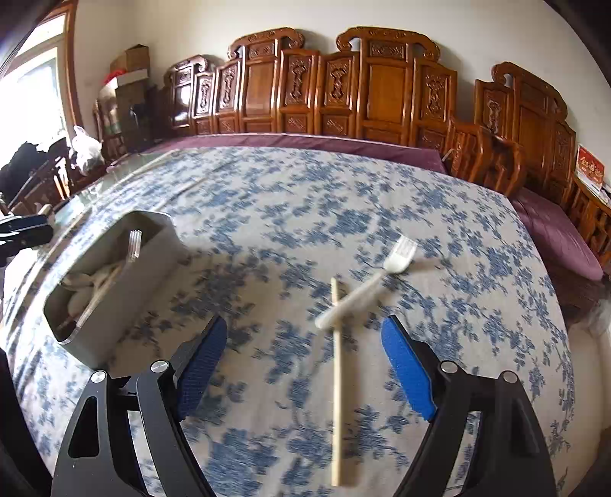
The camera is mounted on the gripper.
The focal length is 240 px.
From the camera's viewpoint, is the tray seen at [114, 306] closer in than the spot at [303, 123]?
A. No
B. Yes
B
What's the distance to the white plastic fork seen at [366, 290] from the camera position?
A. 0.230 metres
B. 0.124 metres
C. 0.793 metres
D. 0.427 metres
A
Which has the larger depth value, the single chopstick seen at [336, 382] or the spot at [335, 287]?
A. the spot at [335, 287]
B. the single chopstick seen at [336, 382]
A
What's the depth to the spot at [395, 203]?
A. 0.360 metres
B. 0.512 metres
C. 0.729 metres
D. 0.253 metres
A
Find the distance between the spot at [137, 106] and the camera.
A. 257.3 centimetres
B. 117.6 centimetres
B
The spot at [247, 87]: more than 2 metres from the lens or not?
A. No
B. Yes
A
